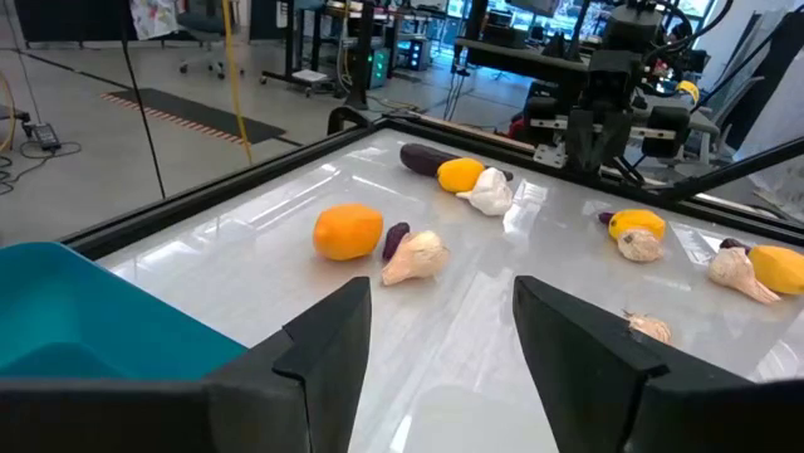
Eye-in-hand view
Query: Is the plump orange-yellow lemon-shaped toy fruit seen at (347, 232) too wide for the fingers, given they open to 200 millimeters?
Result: no
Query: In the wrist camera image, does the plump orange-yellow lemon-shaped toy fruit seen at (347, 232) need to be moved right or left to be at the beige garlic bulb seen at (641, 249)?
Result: right
